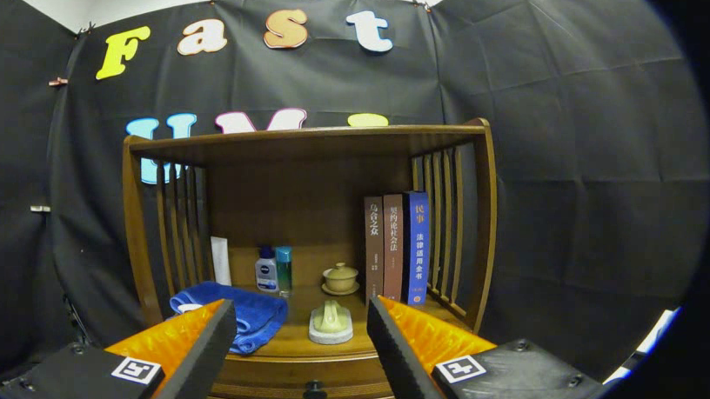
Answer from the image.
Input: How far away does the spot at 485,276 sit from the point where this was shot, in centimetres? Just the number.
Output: 39.8
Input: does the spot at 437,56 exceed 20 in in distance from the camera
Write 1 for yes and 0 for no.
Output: 1
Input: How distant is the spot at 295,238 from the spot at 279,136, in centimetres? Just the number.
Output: 39.6
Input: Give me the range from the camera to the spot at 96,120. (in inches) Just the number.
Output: 31.2
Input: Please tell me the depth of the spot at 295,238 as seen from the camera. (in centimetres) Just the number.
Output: 69.1
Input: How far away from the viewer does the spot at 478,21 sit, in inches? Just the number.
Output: 37.0
